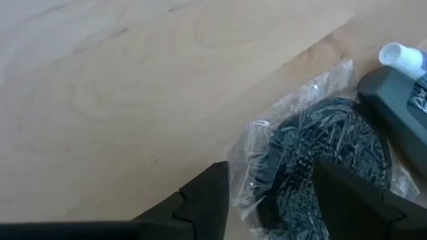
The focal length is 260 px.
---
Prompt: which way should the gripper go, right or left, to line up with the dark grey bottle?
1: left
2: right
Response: 2: right

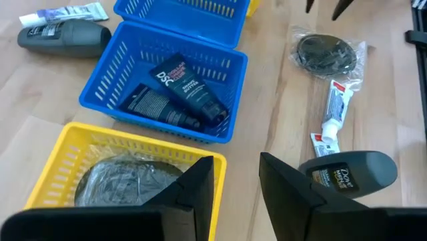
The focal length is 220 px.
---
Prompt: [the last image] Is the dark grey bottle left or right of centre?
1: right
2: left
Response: 2: left

